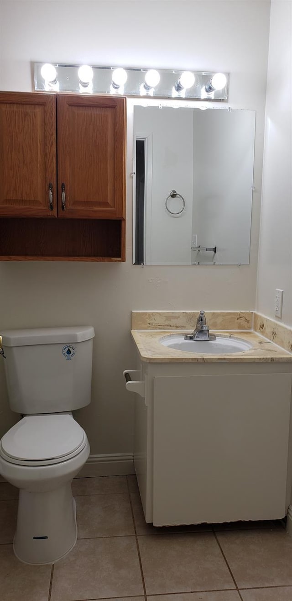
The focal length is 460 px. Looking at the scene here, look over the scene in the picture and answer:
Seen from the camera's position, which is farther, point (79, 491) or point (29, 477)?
point (79, 491)

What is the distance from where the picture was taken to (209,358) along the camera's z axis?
5.95 ft

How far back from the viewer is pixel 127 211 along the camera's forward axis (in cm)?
225

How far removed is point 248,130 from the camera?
2271 millimetres

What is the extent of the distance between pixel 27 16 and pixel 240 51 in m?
1.00

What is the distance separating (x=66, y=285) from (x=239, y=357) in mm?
940

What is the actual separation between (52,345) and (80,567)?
0.91 m

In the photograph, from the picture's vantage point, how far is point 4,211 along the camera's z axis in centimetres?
199

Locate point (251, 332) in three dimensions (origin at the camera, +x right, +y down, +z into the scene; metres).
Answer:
(0.54, 0.16, 2.36)

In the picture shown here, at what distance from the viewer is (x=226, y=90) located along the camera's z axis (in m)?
2.24

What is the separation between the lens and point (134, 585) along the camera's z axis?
165cm

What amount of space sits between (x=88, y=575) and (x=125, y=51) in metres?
2.23

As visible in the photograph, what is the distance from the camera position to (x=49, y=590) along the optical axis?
163 centimetres

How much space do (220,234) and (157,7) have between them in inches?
43.2

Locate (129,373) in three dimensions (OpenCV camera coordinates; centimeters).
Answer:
(-8, 37, 233)

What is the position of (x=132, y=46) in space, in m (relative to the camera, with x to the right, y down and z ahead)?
(-0.06, -1.19, 2.16)

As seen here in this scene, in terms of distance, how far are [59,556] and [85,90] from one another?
2.00 metres

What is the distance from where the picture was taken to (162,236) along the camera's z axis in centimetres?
227

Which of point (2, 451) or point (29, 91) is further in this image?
point (29, 91)

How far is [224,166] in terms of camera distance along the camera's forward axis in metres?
2.28
